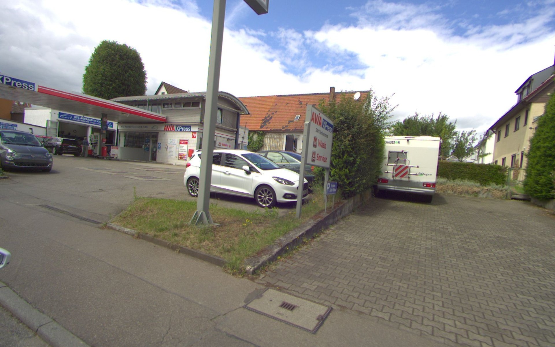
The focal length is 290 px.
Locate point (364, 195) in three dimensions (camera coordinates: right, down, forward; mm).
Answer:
(3243, 496, 10732)

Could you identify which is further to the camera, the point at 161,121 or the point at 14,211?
the point at 161,121

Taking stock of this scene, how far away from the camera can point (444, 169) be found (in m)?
16.4

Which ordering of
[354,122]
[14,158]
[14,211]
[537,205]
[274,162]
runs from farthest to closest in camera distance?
[537,205] > [14,158] > [274,162] > [354,122] > [14,211]

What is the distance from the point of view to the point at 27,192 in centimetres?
829

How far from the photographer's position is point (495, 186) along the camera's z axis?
15218 mm

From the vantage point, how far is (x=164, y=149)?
89.0 feet

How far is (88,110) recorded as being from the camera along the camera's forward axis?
23891 millimetres

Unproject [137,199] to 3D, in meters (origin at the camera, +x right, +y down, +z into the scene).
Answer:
(-3.79, 0.47, 7.66)

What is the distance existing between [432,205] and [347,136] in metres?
5.87

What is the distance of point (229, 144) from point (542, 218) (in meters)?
24.0

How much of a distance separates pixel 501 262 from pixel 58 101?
2635cm

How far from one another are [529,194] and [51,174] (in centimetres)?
2108

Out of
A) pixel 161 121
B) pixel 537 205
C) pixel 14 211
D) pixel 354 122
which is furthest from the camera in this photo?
pixel 161 121

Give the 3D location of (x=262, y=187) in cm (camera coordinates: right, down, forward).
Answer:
(-44, 16, 773)

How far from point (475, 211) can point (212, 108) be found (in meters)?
10.5

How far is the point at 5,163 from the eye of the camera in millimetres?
10316

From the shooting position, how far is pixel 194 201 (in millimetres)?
8332

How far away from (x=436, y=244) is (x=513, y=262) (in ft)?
4.23

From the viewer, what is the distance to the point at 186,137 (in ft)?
84.4

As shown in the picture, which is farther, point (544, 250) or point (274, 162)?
point (274, 162)

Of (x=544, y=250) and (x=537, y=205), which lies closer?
(x=544, y=250)

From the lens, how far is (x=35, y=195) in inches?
314
